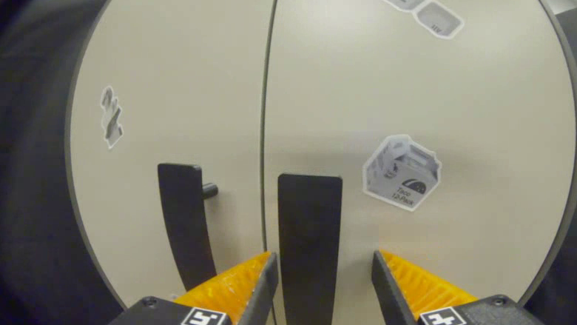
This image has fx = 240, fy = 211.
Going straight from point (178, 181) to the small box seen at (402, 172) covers 13 cm.
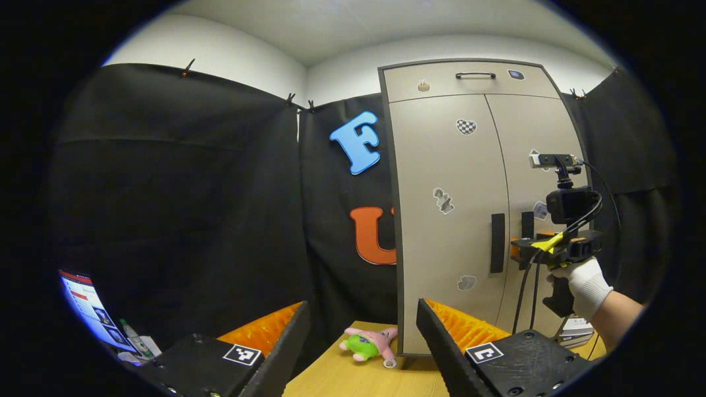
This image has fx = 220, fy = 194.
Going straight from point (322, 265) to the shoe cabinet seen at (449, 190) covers 83 cm.
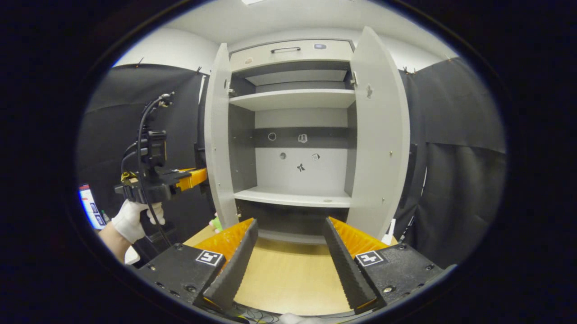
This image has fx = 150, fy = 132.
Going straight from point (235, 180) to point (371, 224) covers 54 cm.
